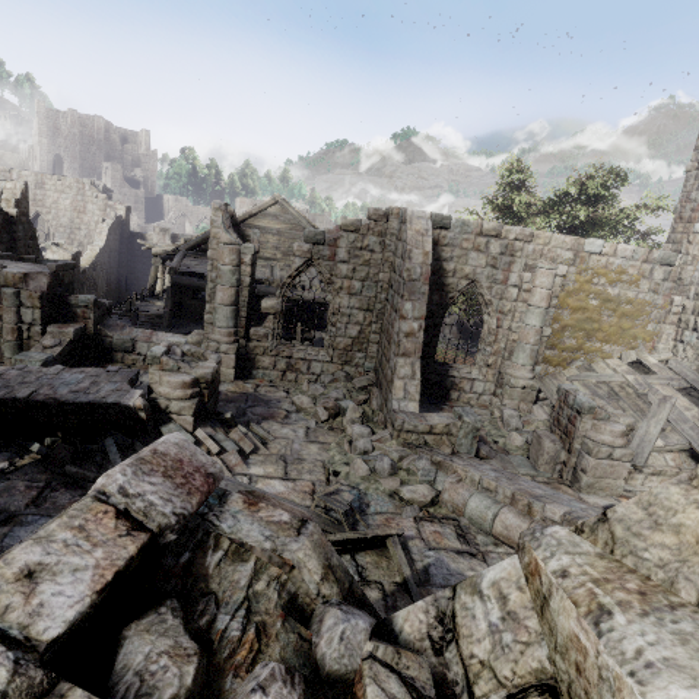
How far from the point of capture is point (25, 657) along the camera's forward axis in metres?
0.95

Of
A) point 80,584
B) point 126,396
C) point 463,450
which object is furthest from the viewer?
point 463,450

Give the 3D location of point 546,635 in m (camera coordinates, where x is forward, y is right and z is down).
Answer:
(1.67, 0.71, 1.03)

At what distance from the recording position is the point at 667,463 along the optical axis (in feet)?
39.8

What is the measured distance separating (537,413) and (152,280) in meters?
21.7

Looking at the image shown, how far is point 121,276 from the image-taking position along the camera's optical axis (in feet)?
120

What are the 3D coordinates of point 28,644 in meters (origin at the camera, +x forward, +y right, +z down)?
(0.97, -0.69, 0.64)

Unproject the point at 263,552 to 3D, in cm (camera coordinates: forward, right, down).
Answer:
(174, -33, 77)

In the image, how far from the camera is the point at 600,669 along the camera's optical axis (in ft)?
4.57

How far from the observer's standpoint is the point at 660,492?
1.88 meters

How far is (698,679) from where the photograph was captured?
1272mm

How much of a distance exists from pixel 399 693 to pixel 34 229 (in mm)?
27889

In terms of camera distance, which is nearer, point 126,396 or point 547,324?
point 126,396

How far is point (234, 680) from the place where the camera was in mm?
1256

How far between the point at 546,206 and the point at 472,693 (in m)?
25.3

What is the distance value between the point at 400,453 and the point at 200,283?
13.5 m

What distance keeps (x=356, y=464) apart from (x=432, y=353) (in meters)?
6.82

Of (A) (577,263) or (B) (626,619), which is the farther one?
(A) (577,263)

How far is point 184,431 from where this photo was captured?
9.64 metres

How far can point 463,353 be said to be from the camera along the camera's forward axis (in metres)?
33.1

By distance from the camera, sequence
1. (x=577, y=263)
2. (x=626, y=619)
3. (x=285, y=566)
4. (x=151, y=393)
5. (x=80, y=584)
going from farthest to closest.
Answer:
(x=577, y=263)
(x=151, y=393)
(x=285, y=566)
(x=626, y=619)
(x=80, y=584)

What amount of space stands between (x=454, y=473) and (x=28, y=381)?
935 centimetres

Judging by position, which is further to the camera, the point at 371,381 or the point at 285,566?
the point at 371,381
